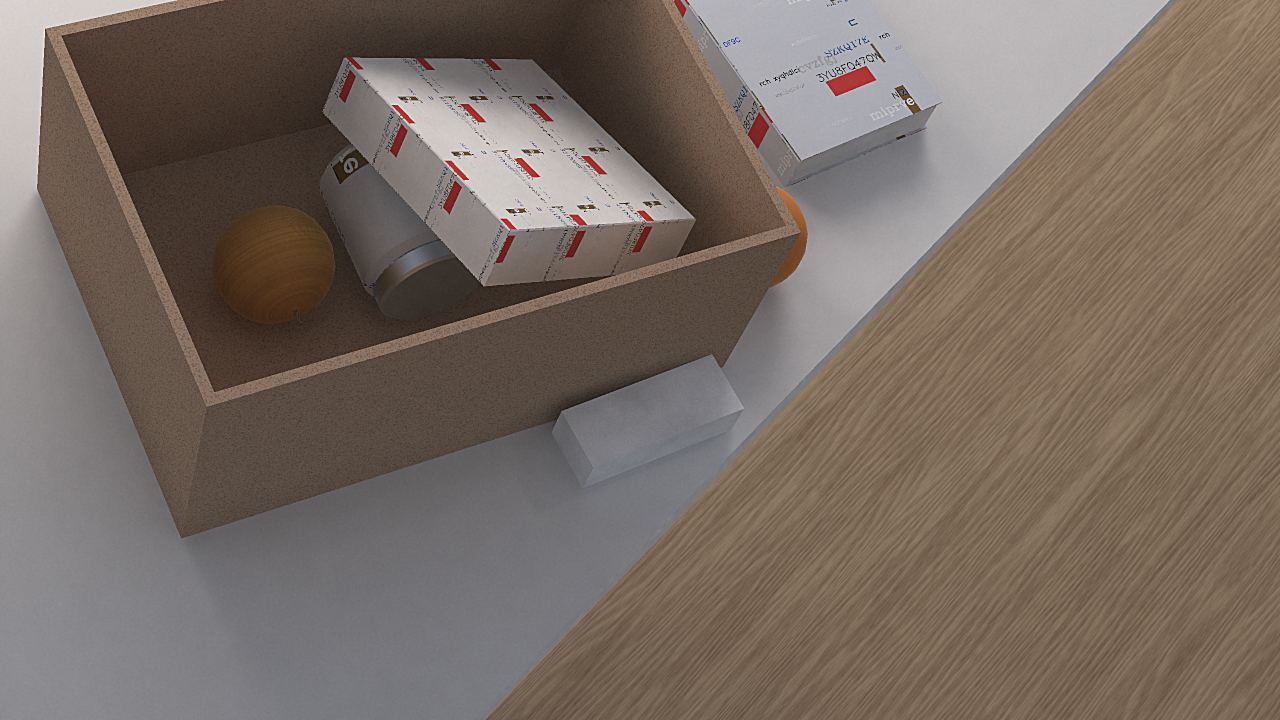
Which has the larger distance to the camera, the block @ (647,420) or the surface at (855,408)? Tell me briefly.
I think the surface at (855,408).
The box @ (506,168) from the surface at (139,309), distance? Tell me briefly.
Just about 0.24 metres.
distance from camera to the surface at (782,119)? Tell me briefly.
The depth is 1.61 metres.
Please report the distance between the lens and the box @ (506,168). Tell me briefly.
1.39 metres from the camera.
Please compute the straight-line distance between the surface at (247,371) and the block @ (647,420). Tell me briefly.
It's about 0.25 metres.
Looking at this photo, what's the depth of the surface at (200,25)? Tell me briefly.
I'd estimate 1.39 metres.
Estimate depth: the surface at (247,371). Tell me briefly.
Looks like 1.45 metres.
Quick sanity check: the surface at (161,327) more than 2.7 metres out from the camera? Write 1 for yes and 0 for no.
0
